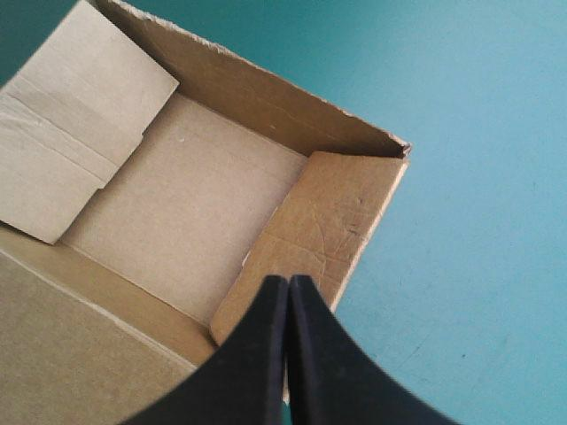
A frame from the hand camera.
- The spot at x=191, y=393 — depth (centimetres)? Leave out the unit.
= 6.7
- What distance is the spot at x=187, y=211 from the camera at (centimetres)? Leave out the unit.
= 38.8
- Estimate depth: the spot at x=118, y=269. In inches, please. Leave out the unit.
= 14.7
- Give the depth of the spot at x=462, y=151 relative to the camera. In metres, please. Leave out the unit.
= 0.414
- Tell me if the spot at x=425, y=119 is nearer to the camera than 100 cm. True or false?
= True
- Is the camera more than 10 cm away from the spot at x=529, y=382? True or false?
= True
